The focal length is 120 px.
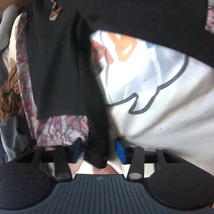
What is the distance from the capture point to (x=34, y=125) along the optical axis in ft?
1.108

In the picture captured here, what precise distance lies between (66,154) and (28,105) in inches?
13.60

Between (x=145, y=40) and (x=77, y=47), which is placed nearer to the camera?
(x=145, y=40)

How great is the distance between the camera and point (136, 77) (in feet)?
0.382

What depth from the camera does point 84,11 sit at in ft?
0.464

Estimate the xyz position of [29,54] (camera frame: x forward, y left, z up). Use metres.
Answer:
(0.305, 0.242, 0.169)

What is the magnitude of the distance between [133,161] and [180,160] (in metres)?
0.034

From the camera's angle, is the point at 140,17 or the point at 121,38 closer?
the point at 140,17

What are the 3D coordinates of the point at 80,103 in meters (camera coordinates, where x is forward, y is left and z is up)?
(0.170, 0.038, 0.005)

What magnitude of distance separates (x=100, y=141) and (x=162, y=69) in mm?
111

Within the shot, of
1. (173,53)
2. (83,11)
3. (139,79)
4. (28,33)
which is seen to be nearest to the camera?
(173,53)

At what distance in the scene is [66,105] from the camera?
194 millimetres

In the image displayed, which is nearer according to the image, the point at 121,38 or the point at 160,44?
the point at 160,44

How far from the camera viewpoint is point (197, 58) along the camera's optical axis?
7.5cm

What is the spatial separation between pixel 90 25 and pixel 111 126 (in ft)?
0.457

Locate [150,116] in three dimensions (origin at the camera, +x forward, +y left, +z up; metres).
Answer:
(0.113, -0.042, -0.009)

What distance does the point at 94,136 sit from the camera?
0.506ft

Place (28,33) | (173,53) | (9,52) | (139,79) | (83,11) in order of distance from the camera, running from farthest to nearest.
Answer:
(9,52)
(28,33)
(83,11)
(139,79)
(173,53)

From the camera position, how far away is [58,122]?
0.724ft

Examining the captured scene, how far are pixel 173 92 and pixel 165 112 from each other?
0.065ft

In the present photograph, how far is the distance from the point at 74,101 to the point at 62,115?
47 mm

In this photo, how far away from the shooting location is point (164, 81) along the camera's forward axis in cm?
10.0

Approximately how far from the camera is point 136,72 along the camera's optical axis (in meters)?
0.116
